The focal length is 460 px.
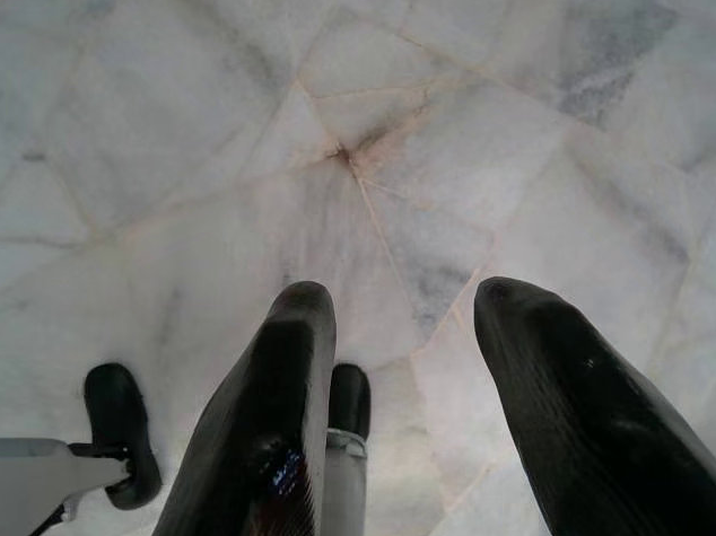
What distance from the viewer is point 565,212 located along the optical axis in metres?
0.70

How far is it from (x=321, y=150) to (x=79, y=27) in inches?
17.08

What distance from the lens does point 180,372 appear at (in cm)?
65.0

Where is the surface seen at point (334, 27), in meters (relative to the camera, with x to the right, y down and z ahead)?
(-0.037, -0.382, 0.714)

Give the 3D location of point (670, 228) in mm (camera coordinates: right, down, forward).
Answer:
(487, -62, 703)

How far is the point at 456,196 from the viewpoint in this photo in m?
0.69

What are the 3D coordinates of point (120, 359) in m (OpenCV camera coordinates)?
(-0.342, 0.131, 0.649)

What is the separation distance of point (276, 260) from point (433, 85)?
1.202ft

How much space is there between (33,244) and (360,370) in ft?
1.69

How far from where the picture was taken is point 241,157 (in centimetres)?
68.6

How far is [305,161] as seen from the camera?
0.69 metres

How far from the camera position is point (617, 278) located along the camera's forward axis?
690 mm

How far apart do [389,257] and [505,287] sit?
58.1 centimetres

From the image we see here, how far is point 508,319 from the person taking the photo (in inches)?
3.22

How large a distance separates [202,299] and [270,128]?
0.28 metres

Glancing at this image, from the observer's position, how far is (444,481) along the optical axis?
0.65m

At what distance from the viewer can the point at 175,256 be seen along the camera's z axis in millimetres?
667

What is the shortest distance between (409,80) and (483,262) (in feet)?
1.00
